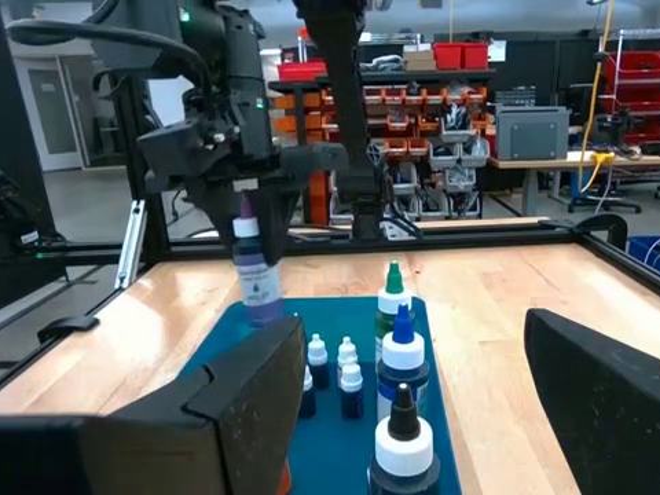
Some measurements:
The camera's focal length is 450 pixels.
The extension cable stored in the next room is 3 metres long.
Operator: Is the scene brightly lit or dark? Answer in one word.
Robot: Bright
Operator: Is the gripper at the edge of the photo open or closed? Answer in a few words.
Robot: It is open.
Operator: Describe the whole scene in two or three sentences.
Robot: A wooden work table holds a blue-green tray with several small and larger bottles on it, seen between the dark fingers of a gripper. Across the table, another robot arm holds a purple bottle over the tray. Behind it is a workshop with shelves of orange and red bins, a desk and other equipment.
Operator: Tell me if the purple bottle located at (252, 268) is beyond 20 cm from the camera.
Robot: Yes
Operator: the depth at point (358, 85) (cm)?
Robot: About 62.9 cm
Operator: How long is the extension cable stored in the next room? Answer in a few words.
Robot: 3 metres
